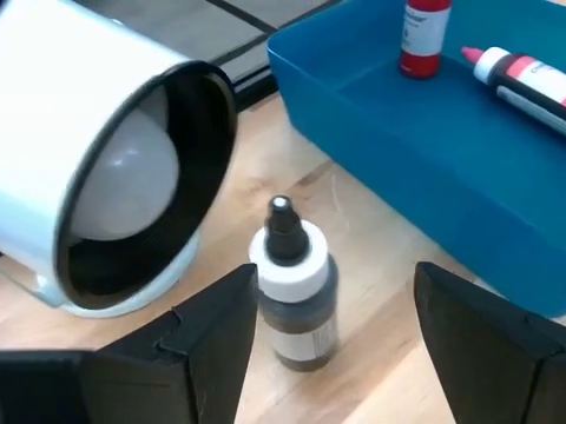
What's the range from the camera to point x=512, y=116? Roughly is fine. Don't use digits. Twenty-nine centimetres
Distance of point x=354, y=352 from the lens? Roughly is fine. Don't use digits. Twenty centimetres
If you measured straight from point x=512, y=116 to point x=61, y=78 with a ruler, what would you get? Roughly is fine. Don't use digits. Thirty-one centimetres
